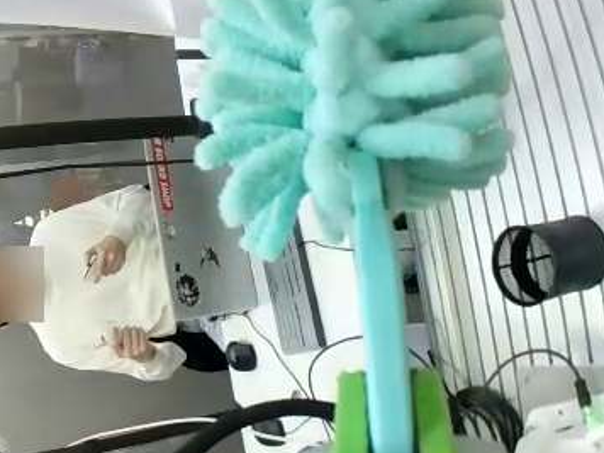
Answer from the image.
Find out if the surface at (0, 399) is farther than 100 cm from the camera yes
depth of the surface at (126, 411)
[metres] 2.201 m
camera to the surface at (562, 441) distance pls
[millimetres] 444 mm
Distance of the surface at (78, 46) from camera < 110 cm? no
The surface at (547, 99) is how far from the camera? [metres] 0.514 m
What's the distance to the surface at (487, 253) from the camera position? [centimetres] 60.5 cm
